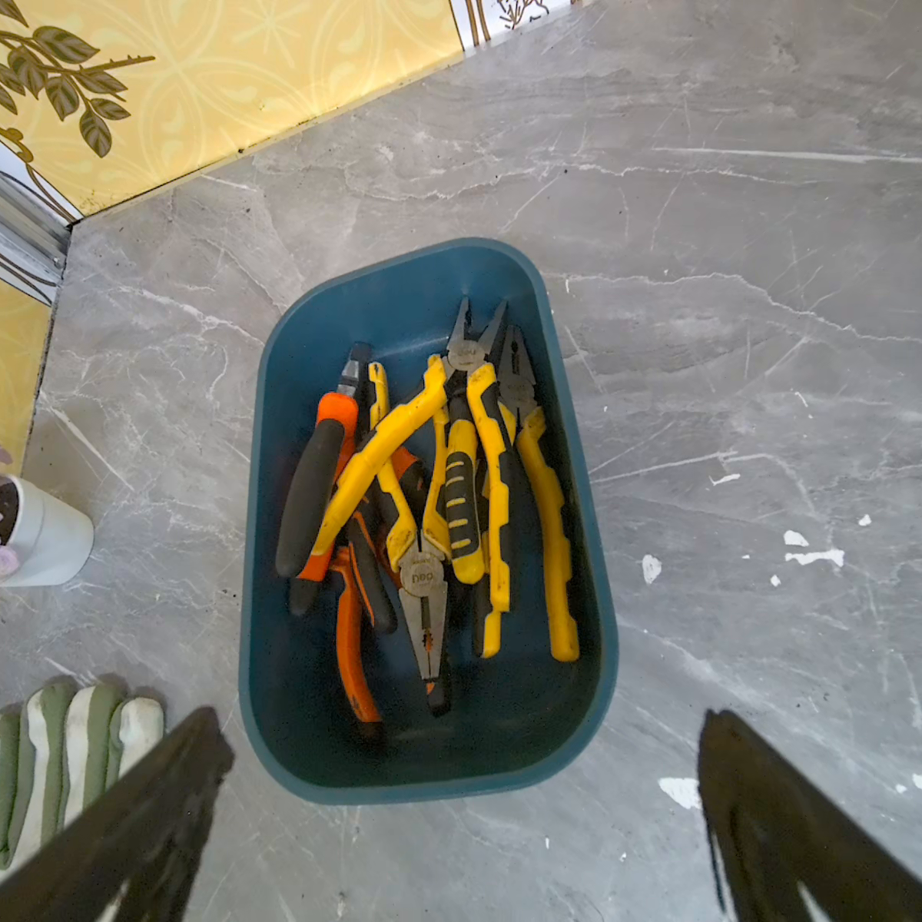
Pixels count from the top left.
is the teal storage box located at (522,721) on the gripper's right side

yes

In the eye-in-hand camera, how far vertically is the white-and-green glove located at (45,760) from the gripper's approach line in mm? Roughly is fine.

down: 208 mm

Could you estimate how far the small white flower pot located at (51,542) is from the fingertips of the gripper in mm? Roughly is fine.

about 355 mm

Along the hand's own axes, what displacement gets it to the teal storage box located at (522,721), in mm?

right: 33 mm, then down: 132 mm, then forward: 101 mm

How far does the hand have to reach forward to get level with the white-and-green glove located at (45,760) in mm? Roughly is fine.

about 133 mm

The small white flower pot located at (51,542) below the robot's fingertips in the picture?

no

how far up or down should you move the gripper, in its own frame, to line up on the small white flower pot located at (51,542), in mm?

down: 116 mm

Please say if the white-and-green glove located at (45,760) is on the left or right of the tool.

left

